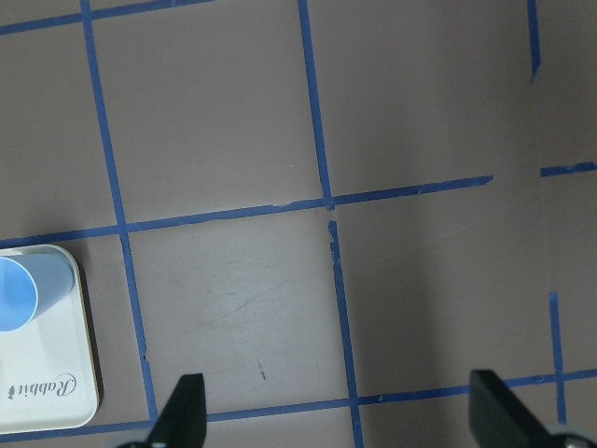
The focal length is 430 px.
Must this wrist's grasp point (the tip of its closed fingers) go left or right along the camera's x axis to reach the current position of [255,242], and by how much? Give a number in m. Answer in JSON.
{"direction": "left", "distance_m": 0.065}

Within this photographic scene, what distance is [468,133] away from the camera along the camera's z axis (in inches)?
18.85

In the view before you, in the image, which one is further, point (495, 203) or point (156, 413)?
point (156, 413)

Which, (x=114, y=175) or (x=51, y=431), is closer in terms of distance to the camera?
(x=114, y=175)

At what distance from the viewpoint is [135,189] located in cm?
49.6

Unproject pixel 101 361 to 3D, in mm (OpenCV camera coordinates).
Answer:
(-239, 163, 517)

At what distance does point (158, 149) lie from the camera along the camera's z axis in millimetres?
491

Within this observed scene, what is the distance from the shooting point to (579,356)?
1.640ft

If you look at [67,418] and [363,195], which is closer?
[363,195]

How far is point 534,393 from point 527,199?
0.748 ft

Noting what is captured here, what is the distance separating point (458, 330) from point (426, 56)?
0.31 m

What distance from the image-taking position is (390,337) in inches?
19.85

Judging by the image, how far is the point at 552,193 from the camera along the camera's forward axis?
1.583 feet

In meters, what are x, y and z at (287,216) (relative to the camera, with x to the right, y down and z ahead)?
(-0.015, -0.011, 0.494)

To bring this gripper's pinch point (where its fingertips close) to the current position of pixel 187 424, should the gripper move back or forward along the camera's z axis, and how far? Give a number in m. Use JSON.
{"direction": "back", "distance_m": 0.036}

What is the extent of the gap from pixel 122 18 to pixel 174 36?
61mm

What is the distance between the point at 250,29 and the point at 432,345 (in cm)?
41.3

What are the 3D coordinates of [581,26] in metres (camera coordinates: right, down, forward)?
(0.303, -0.215, 0.464)

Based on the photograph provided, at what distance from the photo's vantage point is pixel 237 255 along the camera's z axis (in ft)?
1.64

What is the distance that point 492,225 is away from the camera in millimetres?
488

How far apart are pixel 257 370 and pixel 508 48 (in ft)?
1.51

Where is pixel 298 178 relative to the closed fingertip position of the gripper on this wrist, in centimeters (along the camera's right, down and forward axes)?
(-1.6, -11.1, 32.9)

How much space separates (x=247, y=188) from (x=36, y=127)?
25.0cm

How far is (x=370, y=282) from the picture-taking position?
49.8cm

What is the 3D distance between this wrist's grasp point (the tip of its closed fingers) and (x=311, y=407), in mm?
388
